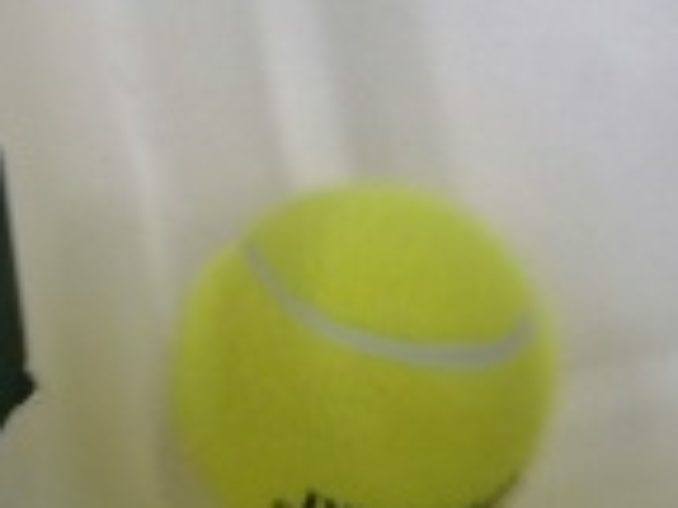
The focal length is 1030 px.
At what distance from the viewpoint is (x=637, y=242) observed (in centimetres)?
22.7

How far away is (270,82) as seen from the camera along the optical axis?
9.10 inches

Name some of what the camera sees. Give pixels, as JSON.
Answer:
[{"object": "yellow tennis ball", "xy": [364, 373]}]

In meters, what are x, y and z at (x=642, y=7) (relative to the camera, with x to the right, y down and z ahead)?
(0.071, -0.057, 0.235)

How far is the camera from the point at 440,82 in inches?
9.13

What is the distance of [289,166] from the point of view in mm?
228

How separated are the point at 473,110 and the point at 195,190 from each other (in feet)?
0.21

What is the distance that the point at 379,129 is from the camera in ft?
0.76

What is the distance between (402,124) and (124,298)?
0.239 feet

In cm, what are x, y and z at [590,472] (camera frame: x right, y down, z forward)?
(5.4, 4.7, 22.0)

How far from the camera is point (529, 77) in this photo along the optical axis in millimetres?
232

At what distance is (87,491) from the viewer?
0.21m

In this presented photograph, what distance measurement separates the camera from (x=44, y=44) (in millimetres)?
218

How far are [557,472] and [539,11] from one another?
0.10 metres
